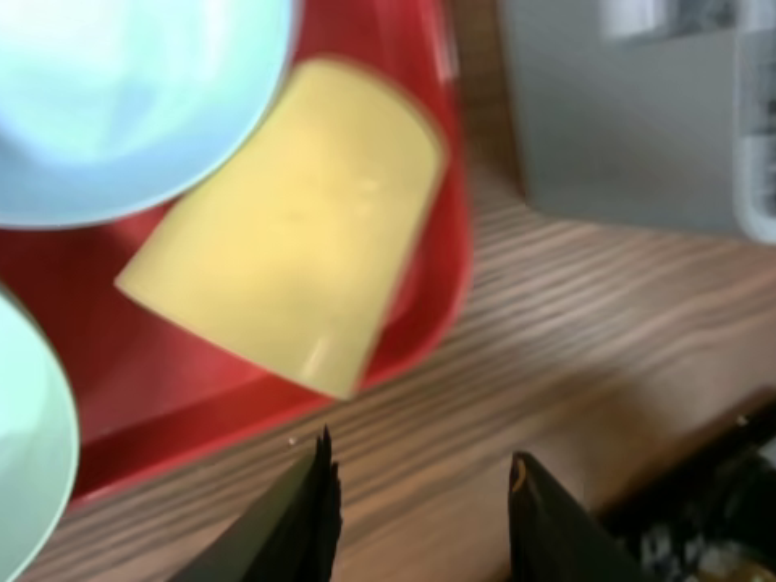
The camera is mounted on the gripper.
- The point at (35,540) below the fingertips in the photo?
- Yes.
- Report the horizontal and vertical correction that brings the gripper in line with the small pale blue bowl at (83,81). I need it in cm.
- Left by 9.9 centimetres; up by 6.1 centimetres.
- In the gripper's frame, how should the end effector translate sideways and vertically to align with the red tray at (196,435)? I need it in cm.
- Left by 8.1 centimetres; down by 5.7 centimetres.
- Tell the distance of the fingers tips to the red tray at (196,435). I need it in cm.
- 12.4 centimetres.
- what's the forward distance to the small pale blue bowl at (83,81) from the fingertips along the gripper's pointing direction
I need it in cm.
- 9.4 centimetres.
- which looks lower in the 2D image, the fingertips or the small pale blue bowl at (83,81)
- The fingertips.
